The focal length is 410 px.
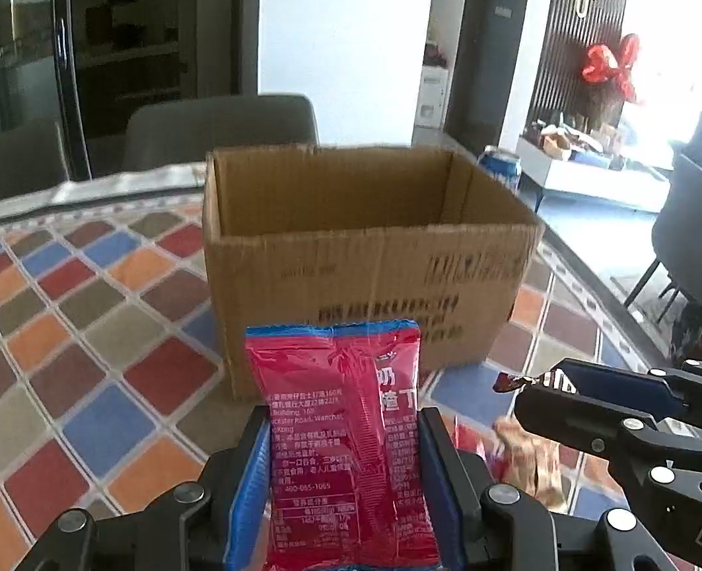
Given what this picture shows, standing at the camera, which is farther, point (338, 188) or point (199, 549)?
point (338, 188)

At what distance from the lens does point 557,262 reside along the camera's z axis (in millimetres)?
520

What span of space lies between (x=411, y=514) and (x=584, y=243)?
8.162 ft

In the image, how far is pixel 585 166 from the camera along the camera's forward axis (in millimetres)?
2150

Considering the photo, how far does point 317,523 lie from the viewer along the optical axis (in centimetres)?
9.8

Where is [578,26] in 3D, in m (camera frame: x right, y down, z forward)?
(1.455, -1.693, 1.917)

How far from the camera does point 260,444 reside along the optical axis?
0.096 meters

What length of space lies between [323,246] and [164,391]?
194 millimetres

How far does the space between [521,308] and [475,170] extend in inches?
6.85

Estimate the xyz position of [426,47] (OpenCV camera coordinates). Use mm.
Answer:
(707, -2224, 3284)

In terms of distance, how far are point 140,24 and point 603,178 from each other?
365.6 cm

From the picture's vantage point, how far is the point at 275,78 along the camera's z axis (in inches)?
50.29

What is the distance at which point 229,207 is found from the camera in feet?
1.150

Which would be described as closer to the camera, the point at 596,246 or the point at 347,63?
the point at 347,63

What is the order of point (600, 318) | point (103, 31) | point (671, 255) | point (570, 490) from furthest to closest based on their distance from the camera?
point (103, 31) → point (671, 255) → point (600, 318) → point (570, 490)

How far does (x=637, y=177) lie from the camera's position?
2.301m

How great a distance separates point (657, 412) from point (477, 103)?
3559 mm

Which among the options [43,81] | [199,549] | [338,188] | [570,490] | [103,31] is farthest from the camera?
[103,31]

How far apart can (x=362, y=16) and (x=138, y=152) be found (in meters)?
0.978

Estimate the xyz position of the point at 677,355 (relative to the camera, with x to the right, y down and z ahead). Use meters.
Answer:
(0.608, 0.115, 0.566)

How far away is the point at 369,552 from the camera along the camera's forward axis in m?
0.097

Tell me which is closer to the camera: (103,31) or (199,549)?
(199,549)

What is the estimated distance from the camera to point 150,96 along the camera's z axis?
270.2cm
